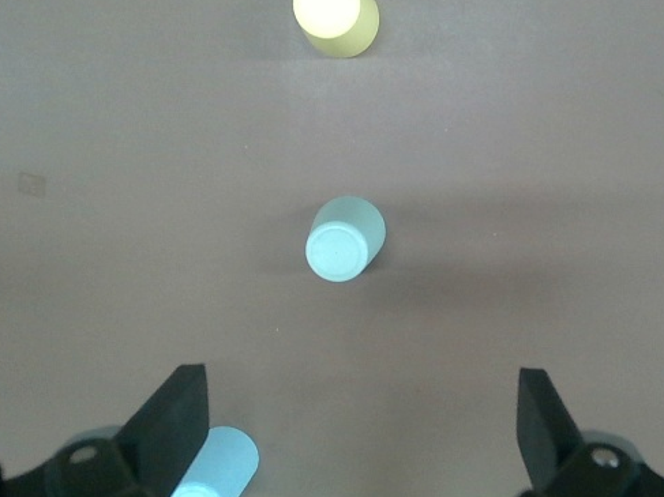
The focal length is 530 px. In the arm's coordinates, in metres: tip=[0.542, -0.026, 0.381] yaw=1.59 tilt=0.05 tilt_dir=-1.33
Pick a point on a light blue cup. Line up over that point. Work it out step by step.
Light blue cup: pixel (346, 237)
Spot straight below the gripper: (405, 199)
Offset right in the image: about -0.050 m
Offset up in the image: about -0.022 m
Image right, in the arm's axes = (cos(yaw), sin(yaw)) = (cos(1.59), sin(1.59)) = (-0.019, 1.000)
Image up, in the arm's axes = (-sin(yaw), cos(yaw)) = (-1.000, -0.019)
Move = offset right * image right + offset up * image up = -0.050 * (-0.019, 1.000) + (-0.022) * (-1.000, -0.019) = (0.023, -0.050) m
New position = tip + move = (0.542, -0.026) + (0.023, -0.050) = (0.565, -0.076) m
Distance to move = sqrt(0.023^2 + (-0.050)^2) = 0.055 m
Lined up before the move (within 0.02 m)? 0.055 >= 0.02, so no
